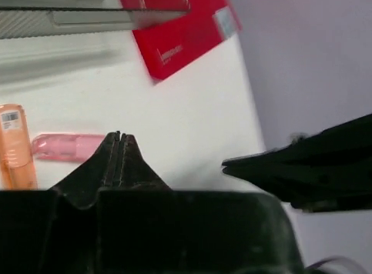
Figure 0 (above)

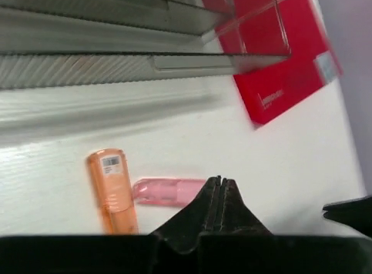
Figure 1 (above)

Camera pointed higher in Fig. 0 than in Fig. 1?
No.

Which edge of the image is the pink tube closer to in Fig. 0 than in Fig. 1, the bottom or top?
Top.

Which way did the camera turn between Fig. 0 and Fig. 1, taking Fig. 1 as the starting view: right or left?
Right.

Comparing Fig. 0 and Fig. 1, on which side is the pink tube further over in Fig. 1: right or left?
Right.

